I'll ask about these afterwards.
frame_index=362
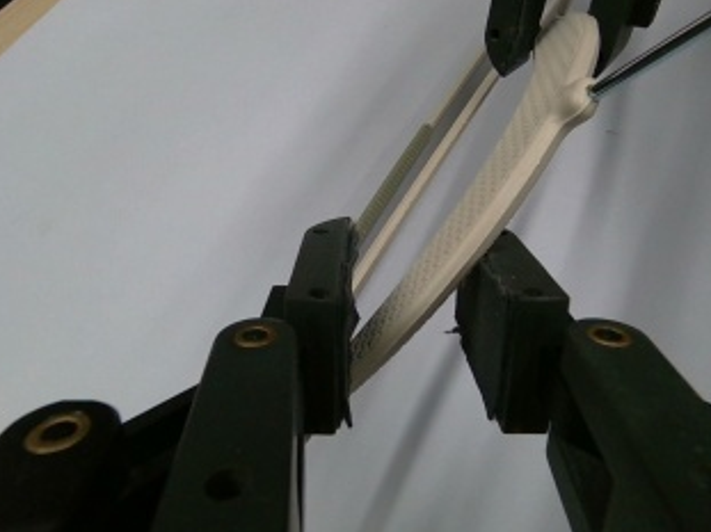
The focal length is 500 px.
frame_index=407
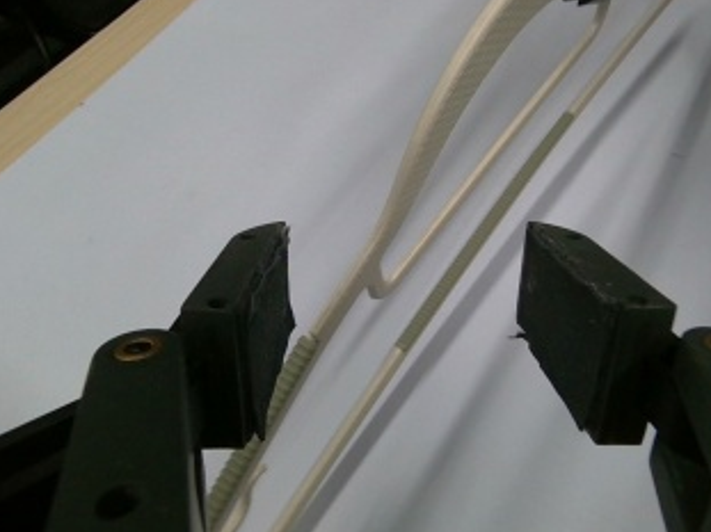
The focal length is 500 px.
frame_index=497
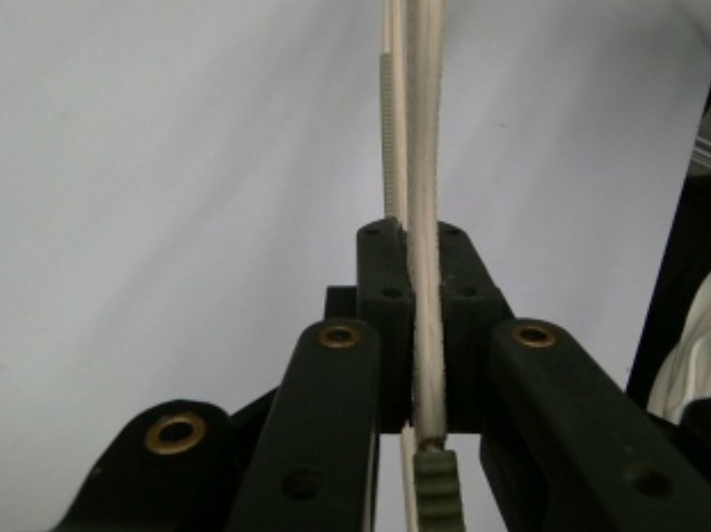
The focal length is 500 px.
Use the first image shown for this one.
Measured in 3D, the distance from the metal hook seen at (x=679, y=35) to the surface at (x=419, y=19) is fourteen centimetres.
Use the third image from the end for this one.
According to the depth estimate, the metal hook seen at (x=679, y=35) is twenty-four centimetres from the camera.
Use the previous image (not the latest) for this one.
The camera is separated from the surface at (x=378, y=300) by twenty-four centimetres.
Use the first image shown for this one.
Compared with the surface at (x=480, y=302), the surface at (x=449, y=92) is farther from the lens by fifteen centimetres.
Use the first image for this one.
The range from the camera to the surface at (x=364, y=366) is ten centimetres.
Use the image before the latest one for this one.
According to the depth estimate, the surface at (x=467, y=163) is twenty-eight centimetres from the camera.
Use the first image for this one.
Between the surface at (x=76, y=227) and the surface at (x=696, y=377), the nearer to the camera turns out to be the surface at (x=696, y=377).
